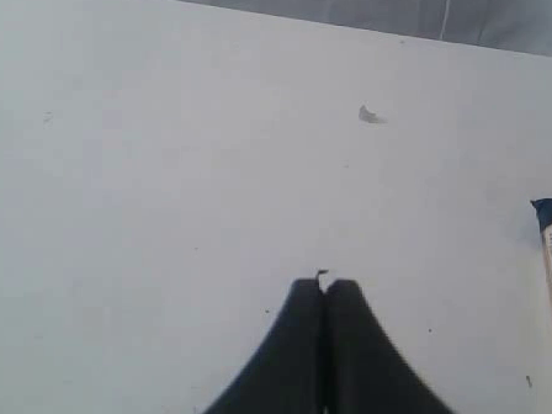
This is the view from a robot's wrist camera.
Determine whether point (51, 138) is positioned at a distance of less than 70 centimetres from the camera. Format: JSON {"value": true}
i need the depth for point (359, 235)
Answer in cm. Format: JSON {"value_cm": 39.7}
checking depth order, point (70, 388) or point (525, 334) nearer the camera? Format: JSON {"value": "point (70, 388)"}
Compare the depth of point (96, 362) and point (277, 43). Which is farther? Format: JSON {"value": "point (277, 43)"}
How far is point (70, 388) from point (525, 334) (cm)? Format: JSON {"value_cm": 23.9}
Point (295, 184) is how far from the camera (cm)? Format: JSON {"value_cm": 43.7}
